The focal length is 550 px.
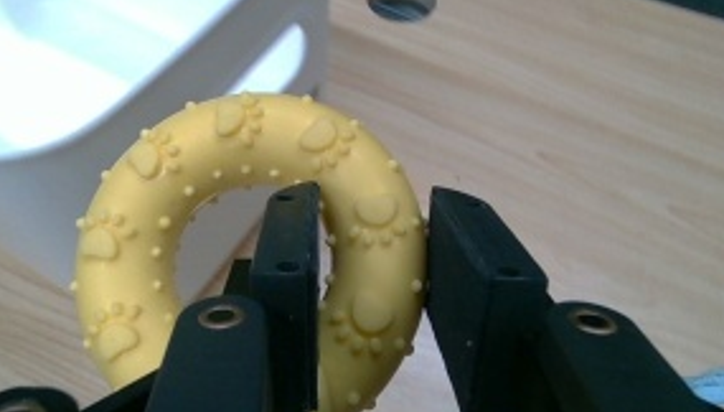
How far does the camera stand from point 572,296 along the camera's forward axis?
28.1cm

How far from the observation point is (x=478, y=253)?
7.9 cm

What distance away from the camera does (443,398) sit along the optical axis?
253 mm

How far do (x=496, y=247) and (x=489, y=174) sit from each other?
0.804ft

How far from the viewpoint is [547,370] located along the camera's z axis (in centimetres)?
6.9

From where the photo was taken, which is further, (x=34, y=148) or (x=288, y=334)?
(x=34, y=148)

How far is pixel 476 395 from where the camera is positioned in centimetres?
7.8

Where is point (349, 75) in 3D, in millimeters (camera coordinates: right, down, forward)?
(-9, -84, 357)

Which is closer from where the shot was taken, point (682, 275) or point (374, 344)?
point (374, 344)

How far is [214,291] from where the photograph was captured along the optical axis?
0.897ft

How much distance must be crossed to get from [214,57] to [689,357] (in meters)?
0.251

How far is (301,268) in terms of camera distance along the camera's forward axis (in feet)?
0.240

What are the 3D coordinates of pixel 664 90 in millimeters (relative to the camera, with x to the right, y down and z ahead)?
(189, -73, 359)

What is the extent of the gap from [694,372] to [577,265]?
6.9 centimetres

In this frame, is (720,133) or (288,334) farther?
(720,133)

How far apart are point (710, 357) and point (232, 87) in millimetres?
249

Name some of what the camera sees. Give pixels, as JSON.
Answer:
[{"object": "yellow rubber ring toy", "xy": [237, 214]}]

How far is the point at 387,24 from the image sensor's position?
0.383m
